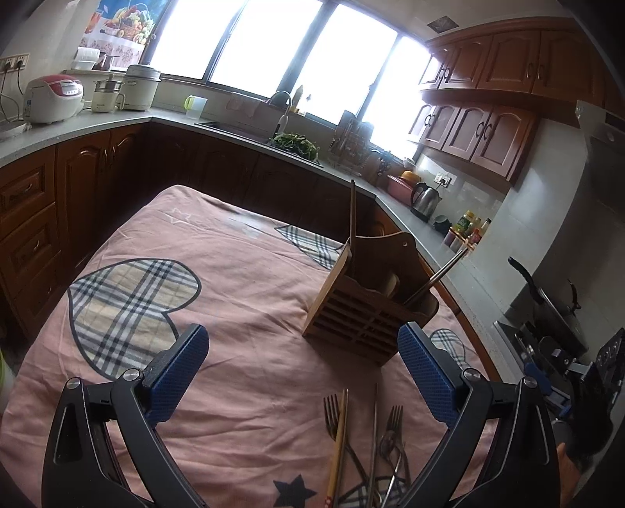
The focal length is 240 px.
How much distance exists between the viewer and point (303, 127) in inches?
63.72

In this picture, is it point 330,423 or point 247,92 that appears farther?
point 247,92

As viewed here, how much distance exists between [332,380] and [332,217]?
123.3 cm

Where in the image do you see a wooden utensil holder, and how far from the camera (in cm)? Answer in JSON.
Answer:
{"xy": [367, 313], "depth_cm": 29.8}

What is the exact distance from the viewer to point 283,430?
7.97 inches

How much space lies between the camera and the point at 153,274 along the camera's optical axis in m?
0.295

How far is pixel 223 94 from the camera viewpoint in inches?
56.91

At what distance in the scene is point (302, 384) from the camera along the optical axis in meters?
0.263

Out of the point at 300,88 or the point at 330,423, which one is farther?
the point at 300,88

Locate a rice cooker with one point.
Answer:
(53, 98)

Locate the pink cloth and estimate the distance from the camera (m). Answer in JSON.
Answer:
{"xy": [242, 281], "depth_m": 0.373}

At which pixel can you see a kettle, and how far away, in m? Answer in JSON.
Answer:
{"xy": [424, 199], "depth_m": 1.412}

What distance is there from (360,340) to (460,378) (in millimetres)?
273

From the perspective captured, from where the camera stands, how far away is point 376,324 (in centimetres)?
30.4

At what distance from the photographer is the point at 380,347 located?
32.1 cm

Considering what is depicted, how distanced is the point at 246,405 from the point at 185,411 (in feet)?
0.211

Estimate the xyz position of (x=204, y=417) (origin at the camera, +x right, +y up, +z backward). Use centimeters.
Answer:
(-9.3, -15.4, -18.0)

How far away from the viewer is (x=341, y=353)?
1.084 feet

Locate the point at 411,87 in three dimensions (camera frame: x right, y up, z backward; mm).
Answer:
(952, 1459, -1541)

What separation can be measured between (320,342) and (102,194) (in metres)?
1.240

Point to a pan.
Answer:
(547, 301)

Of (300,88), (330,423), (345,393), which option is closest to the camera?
(330,423)
